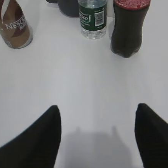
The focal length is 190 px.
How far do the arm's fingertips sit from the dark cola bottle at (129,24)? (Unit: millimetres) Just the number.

223

